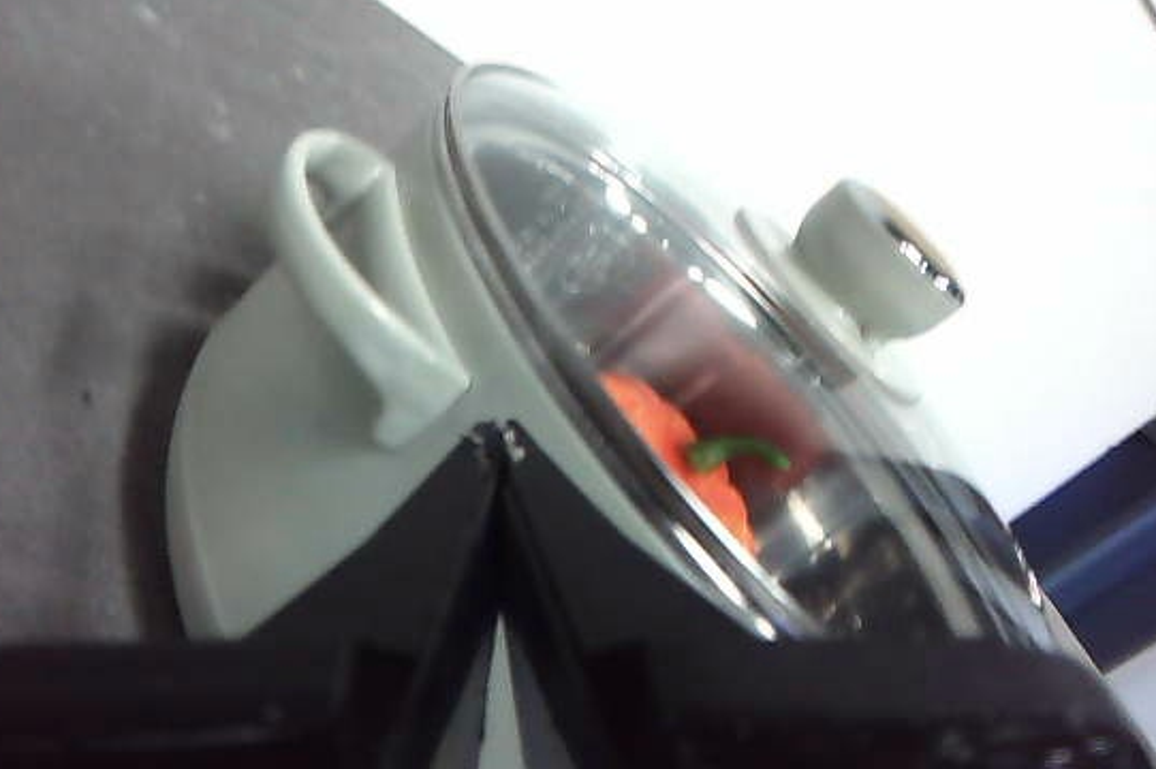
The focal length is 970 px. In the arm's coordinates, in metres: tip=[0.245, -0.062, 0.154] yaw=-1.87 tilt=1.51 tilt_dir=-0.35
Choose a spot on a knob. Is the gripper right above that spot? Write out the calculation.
Knob: pixel (872, 257)
Going straight down, the gripper lands: below the image
Offset right in the image ≈ 0.094 m
Offset up in the image ≈ 0.125 m
Image right, in the arm's axes = (cos(yaw), sin(yaw)) = (cos(-1.87), sin(-1.87)) = (-0.295, -0.956)
Image up, in the arm's axes = (-sin(yaw), cos(yaw)) = (0.956, -0.295)
Move = offset right × image right + offset up × image up = 0.094 × (-0.295, -0.956) + 0.125 × (0.956, -0.295) = (0.092, -0.127) m
Goal = tip + move = (0.245, -0.062) + (0.092, -0.127) = (0.337, -0.189) m
Length of the move = √(0.092² + (-0.127)²) = 0.157 m
Lined up (within 0.02 m)? 0.157 ≥ 0.02, so no
